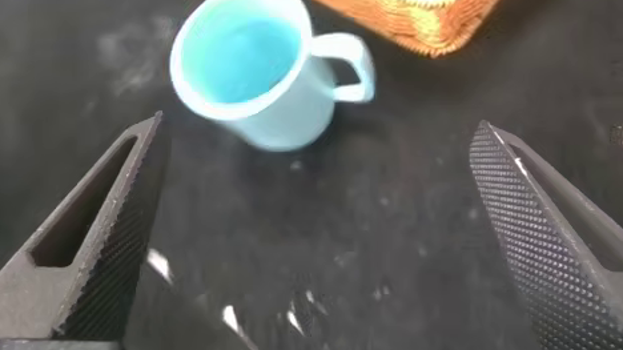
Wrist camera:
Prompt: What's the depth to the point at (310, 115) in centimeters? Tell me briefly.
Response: The camera sees the point at (310, 115) at a depth of 25 cm.

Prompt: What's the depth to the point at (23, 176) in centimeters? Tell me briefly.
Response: The camera sees the point at (23, 176) at a depth of 37 cm.

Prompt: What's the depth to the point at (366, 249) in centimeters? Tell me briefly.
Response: The camera sees the point at (366, 249) at a depth of 28 cm.

